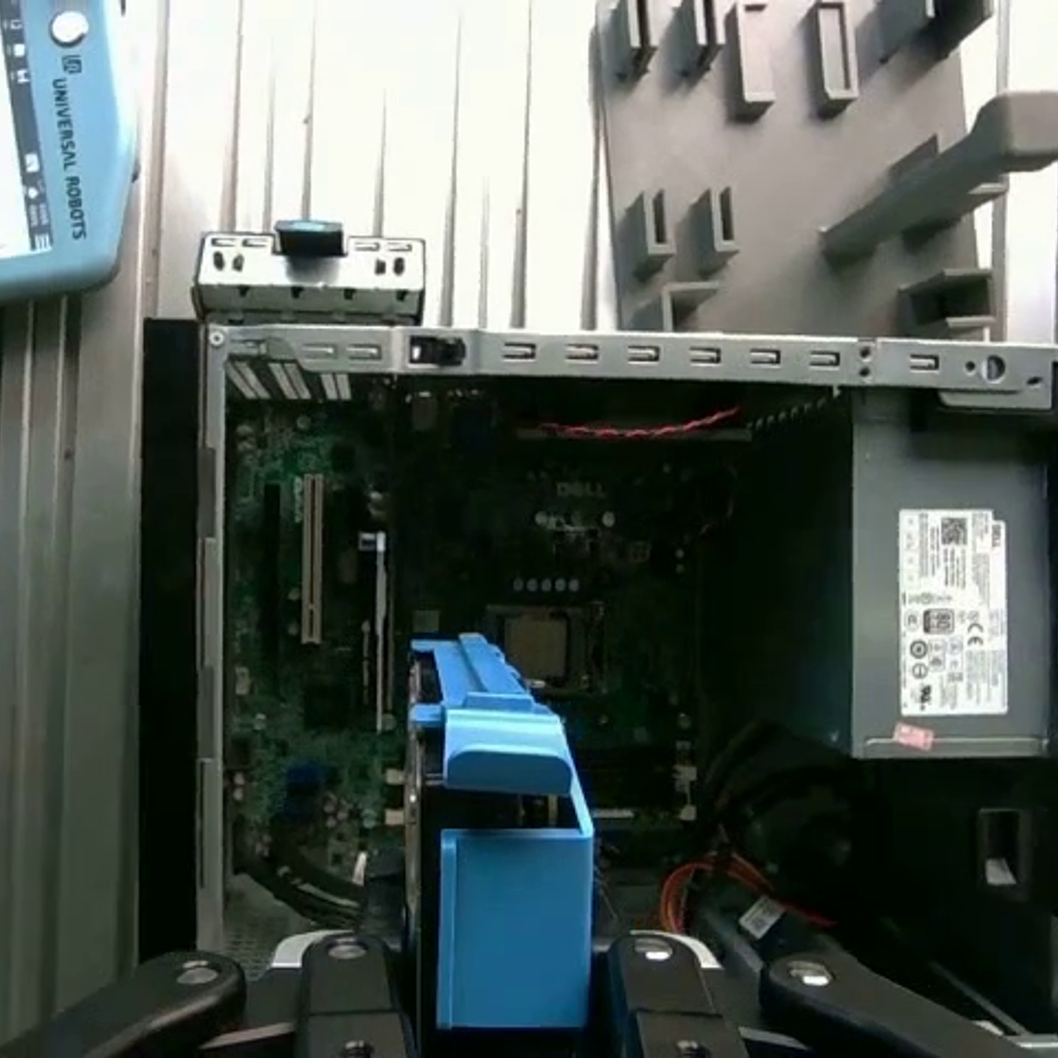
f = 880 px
Quick check: width of the grey box seen at x=953, y=598, in metres? Answer: 0.131 meters
Tell me how far into the scene the grey box seen at x=953, y=598 sits, measured from the camera. In metres, please. Answer: 0.326 meters
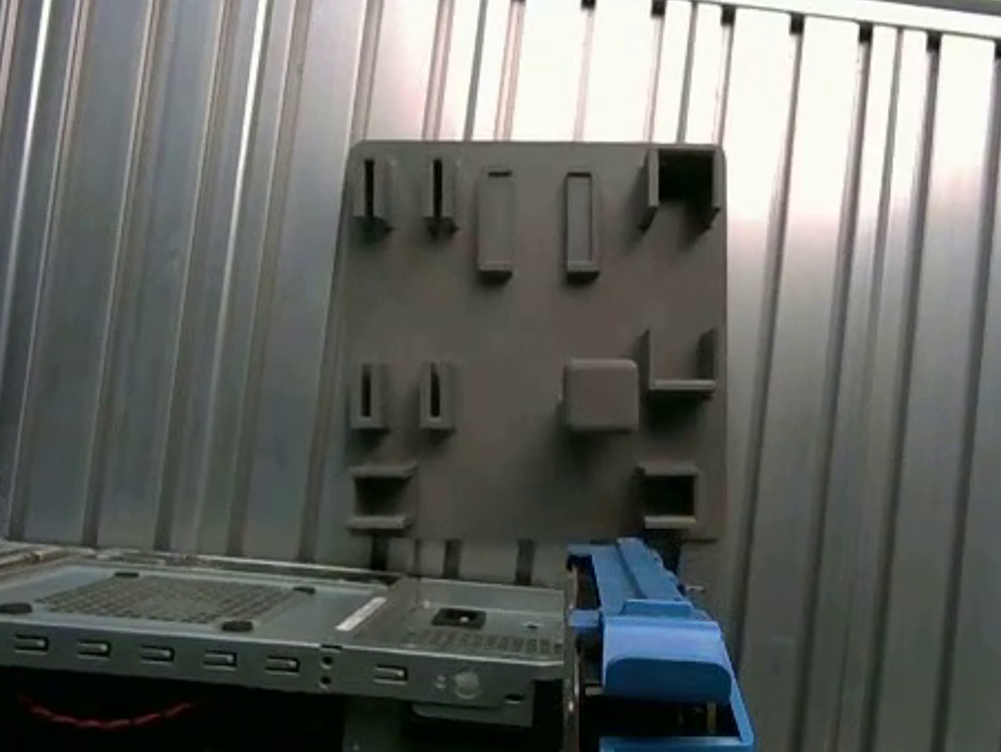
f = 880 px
Quick check: width of the grey fixture plate seen at x=538, y=339, in metres? Answer: 0.217 meters
Tell me how far into the scene the grey fixture plate seen at x=538, y=339 sits, measured from the camera. In metres, please. Answer: 0.475 meters
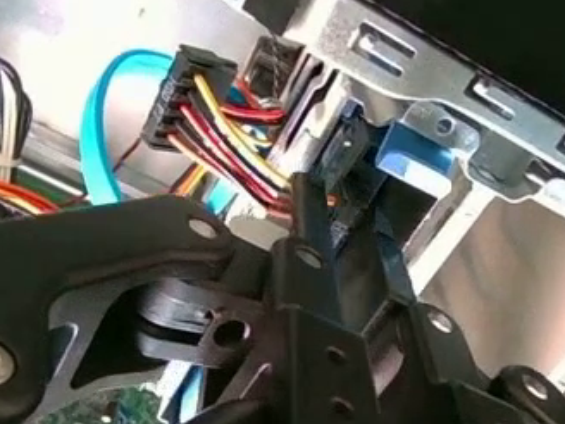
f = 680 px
Quick check: width of the disk seen at x=412, y=152, in metres? Answer: 0.010 meters
Tell me how far into the scene the disk seen at x=412, y=152 sits, measured from the camera. In metres, please. Answer: 0.141 meters
